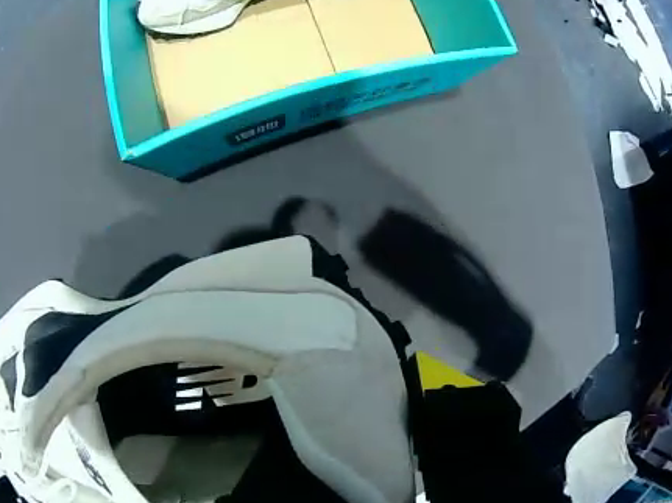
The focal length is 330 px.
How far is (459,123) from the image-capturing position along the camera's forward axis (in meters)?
0.394

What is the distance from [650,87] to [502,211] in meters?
2.784

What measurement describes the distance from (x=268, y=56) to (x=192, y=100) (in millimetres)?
102

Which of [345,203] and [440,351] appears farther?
[440,351]

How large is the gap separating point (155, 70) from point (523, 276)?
58.0 cm

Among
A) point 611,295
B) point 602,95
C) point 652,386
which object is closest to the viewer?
point 611,295

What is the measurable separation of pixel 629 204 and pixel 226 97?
2.300 m

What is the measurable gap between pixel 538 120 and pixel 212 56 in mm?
476

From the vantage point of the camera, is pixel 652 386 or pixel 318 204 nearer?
pixel 318 204

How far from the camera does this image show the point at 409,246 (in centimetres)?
40.1

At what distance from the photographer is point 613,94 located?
1.393 m

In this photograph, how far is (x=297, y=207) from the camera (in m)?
0.371

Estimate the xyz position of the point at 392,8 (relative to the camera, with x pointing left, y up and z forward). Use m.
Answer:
(-0.061, 0.322, 0.349)

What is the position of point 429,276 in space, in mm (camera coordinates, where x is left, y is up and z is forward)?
(-119, -32, 411)

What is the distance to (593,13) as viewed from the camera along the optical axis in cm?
130.3

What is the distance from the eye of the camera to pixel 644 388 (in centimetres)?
181.2

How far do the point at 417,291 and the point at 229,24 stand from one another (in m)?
0.413

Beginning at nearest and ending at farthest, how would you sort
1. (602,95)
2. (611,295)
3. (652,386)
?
(611,295), (602,95), (652,386)

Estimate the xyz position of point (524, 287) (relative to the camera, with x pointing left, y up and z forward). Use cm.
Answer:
(-28.6, -5.9, 44.6)

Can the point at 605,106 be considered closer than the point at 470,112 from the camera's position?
No

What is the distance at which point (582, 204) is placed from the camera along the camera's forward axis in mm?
456

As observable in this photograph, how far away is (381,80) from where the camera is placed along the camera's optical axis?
0.820 ft

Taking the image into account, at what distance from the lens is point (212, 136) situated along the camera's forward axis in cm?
24.3
